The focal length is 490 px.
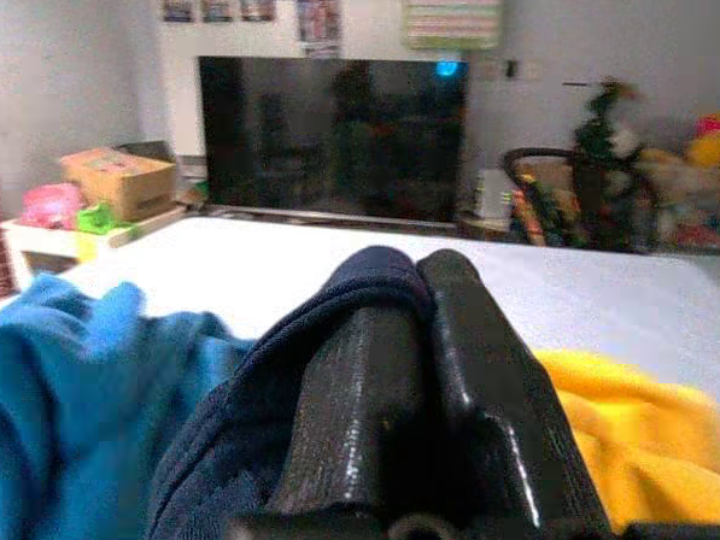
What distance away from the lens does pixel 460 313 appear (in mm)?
72

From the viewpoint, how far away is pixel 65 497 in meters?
0.127

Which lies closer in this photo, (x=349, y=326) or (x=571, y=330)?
(x=349, y=326)

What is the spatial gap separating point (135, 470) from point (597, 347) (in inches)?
16.92

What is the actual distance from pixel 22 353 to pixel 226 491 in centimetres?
7.7

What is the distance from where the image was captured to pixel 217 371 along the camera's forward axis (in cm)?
17.2

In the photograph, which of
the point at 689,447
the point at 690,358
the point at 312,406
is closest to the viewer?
the point at 312,406

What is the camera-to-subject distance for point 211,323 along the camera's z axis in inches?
7.84

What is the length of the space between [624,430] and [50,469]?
0.204 metres

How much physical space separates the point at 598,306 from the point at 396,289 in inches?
21.34

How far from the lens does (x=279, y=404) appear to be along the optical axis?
0.082 m

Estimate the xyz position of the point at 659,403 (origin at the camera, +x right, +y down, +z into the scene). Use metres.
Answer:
(0.140, 0.062, 0.228)

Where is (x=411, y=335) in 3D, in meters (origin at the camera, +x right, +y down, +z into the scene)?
(0.007, 0.009, 0.067)

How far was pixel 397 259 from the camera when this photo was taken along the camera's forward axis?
84mm

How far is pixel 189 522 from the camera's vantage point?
8.7 centimetres

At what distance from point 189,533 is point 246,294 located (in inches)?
17.97

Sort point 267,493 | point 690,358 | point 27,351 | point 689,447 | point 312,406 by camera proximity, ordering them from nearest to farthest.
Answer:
point 312,406 → point 267,493 → point 27,351 → point 689,447 → point 690,358

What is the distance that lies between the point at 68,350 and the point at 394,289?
4.09 inches

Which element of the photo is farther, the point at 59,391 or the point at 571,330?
the point at 571,330

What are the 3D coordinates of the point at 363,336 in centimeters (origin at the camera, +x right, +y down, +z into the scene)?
(0.0, 0.9, 6.6)

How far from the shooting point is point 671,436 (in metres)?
0.216

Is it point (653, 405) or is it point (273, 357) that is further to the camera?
point (653, 405)

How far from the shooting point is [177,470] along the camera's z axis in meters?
0.096
